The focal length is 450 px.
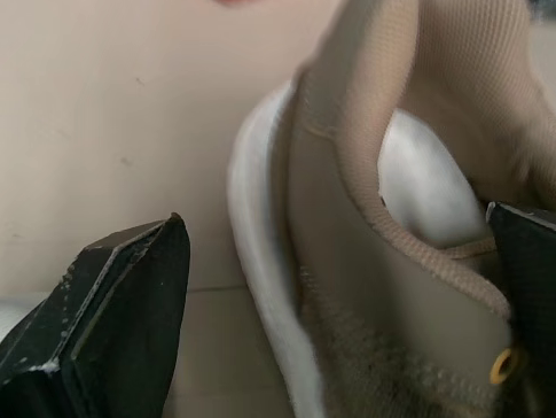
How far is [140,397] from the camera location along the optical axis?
0.233 feet

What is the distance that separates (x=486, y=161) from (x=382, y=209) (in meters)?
0.044

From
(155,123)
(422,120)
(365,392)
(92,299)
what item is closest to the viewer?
(92,299)

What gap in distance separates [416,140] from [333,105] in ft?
0.123

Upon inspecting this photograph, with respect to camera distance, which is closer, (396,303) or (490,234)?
(396,303)

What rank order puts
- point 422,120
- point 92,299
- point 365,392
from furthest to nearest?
point 422,120 → point 365,392 → point 92,299

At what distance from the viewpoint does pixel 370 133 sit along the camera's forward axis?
91mm

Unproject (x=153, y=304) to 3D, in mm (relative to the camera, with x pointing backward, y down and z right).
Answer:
(-78, 16, -21)

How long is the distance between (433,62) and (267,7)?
164 millimetres

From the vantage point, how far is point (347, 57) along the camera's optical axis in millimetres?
95

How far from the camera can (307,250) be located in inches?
4.13

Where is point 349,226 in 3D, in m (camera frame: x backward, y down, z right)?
(-0.087, 0.003, 0.014)

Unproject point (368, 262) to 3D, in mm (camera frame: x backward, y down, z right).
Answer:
(-83, 10, 17)

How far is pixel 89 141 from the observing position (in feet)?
0.604

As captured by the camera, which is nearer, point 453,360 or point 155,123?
point 453,360

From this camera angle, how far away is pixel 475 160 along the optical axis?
0.113 meters

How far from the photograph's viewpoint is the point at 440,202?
115mm

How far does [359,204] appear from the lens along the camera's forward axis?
0.085m

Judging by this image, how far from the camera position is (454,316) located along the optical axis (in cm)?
7.5

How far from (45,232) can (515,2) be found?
0.160 meters

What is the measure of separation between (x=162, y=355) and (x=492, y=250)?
7.1 centimetres

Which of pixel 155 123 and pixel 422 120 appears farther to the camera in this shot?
pixel 155 123

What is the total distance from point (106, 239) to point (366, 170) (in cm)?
4.9
